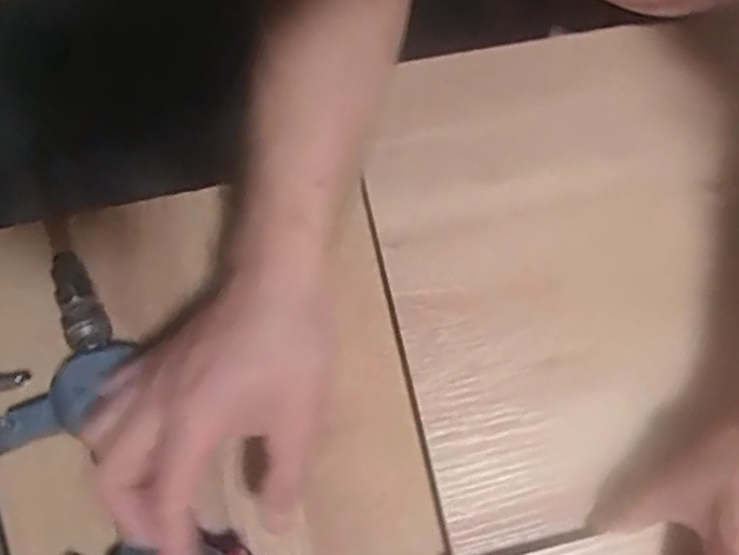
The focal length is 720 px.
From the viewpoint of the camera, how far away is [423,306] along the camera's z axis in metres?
0.452

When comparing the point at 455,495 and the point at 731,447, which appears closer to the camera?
the point at 731,447

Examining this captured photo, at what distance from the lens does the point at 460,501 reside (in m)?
0.407

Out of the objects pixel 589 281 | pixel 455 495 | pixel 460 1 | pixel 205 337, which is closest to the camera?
pixel 205 337

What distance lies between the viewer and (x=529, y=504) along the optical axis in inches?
15.87

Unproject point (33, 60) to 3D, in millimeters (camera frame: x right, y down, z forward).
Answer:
(-720, -468, 1638)

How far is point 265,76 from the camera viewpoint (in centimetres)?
36.9

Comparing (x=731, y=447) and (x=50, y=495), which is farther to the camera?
(x=50, y=495)

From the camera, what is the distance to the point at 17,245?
0.499 m

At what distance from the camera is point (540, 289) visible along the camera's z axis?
17.83 inches

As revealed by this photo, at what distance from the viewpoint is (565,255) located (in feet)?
1.509

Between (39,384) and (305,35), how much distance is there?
10.51 inches

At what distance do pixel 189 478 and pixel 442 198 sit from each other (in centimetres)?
24.9

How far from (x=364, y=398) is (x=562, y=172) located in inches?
8.04

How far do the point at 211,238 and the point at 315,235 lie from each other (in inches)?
6.22

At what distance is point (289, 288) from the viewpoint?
34.6cm

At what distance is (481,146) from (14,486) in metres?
0.358

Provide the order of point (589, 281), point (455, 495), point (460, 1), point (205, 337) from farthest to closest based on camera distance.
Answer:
1. point (460, 1)
2. point (589, 281)
3. point (455, 495)
4. point (205, 337)

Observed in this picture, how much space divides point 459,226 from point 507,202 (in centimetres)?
3.8

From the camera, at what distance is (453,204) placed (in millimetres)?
478

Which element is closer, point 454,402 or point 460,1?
point 454,402

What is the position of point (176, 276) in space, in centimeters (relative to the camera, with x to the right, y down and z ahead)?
(-12.5, 0.0, 48.4)

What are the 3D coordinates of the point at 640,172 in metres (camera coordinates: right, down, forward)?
(0.188, -0.072, 0.481)
